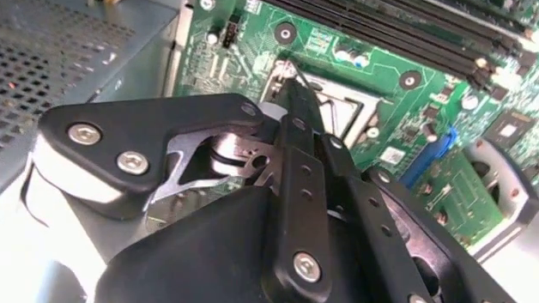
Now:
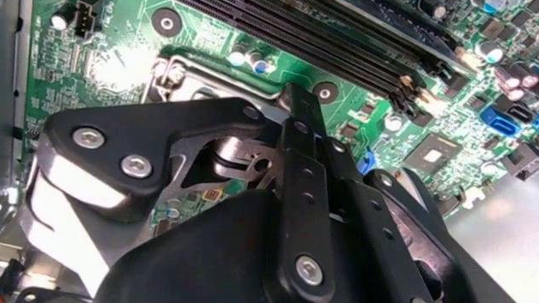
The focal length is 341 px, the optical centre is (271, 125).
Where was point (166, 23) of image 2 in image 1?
[285, 33]
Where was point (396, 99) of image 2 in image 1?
[473, 79]
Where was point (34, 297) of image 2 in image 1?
hidden
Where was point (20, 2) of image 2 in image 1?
[176, 28]
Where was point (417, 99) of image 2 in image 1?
[493, 77]
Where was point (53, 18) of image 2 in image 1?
[209, 36]
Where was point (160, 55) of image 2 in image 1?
[278, 58]
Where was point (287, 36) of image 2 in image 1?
[380, 35]
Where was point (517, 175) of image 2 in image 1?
out of view
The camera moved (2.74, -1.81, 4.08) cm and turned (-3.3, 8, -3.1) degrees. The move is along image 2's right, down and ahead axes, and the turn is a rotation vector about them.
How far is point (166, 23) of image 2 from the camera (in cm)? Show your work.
Match in image 1: (285, 33)
Lens distortion: small
With the camera's turn undone = (285, 33) rotated by (3.3, -8, 3.1) degrees = (243, 11)
Parallax in x = 243 - 166 = 77 px
Pixels from centre = 243 - 271 = -28 px
Depth = (focal length * move right - pixels from centre * move ahead) / parallax = (341 * 2.74 - (-28) * 4.08) / 77 = (934.34 - (-114.24)) / 77 = 1048.58 / 77 = 13.6 cm
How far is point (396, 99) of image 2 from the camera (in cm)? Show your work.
Match in image 1: (473, 79)
Lens distortion: small
With the camera's turn undone = (473, 79) rotated by (3.3, -8, 3.1) degrees = (417, 72)
Parallax in y = 72 - 99 = -27 px
Pixels from centre = 72 - 125 = -53 px
Depth = (focal length * move down - pixels from centre * move ahead) / parallax = (341 * (-1.81) - (-53) * 4.08) / (-27) = (-617.21 - (-216.24)) / (-27) = -400.97 / (-27) = 14.9 cm
